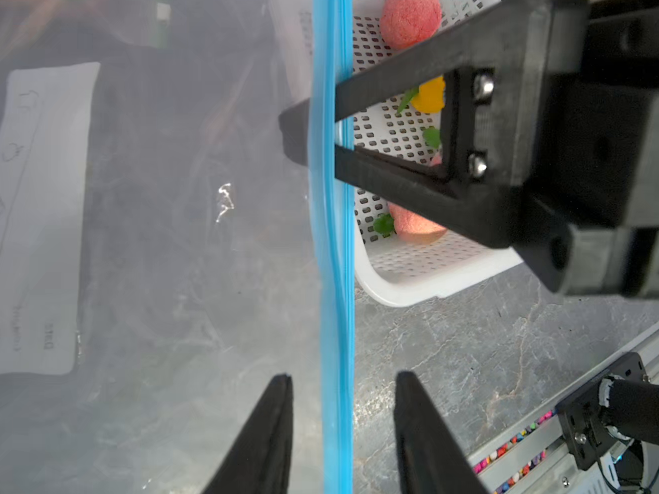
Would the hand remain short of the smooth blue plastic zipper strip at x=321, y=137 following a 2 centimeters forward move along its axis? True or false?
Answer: true
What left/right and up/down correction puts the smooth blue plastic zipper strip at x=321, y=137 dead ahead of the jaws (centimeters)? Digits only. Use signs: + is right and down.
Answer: (-0.6, -5.4)
